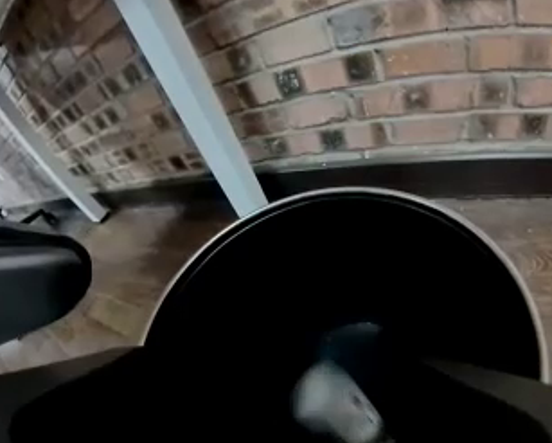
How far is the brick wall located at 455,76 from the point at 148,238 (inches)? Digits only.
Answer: 29.0
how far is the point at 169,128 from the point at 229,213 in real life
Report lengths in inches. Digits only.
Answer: 9.0
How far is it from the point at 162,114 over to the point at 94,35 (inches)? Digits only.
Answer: 8.5
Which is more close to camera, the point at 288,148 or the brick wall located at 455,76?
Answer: brick wall located at 455,76
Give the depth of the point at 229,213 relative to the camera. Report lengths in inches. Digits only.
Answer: 24.3
